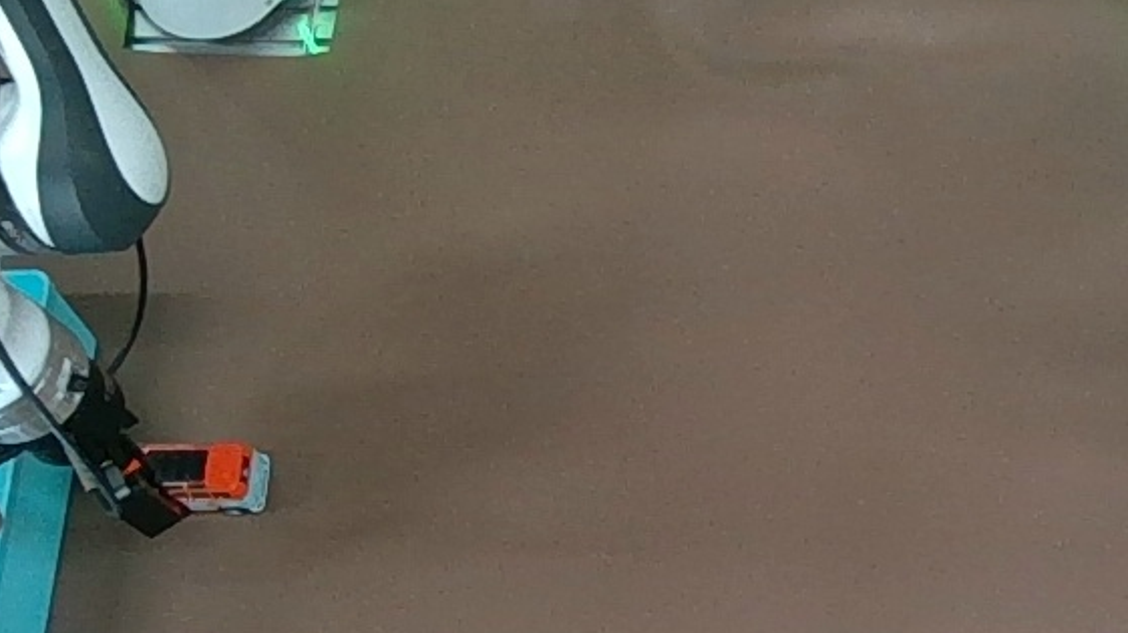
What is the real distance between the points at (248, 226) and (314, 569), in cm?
33.7
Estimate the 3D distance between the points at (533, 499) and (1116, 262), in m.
0.56
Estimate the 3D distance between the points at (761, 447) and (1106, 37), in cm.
53.5
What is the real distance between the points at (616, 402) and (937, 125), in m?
0.40
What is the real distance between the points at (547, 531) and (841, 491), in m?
0.25
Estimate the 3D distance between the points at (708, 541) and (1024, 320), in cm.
34.5
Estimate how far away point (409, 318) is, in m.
1.16
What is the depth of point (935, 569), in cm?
108.9
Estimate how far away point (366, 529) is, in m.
1.10
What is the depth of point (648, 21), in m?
1.24
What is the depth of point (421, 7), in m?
1.27
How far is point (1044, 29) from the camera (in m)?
1.25
